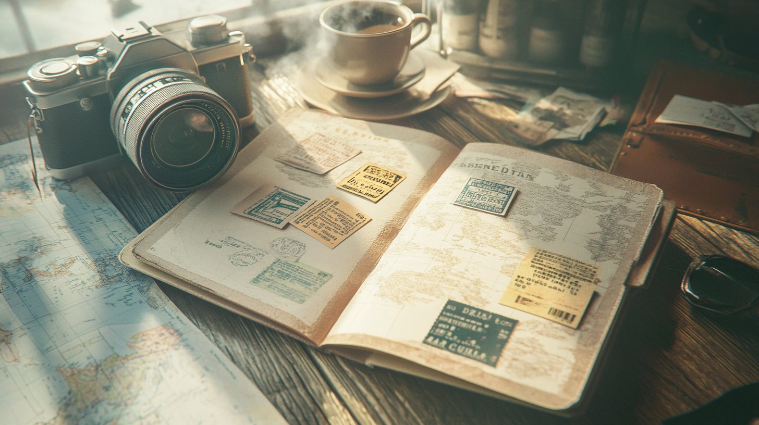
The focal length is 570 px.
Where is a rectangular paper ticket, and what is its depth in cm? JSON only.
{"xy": [552, 287], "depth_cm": 27.8}
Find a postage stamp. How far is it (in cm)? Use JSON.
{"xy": [470, 332], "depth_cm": 26.3}
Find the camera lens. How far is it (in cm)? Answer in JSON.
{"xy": [174, 129], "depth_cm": 36.4}
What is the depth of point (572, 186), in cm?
33.0
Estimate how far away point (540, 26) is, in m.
0.477
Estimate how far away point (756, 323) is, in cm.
28.7
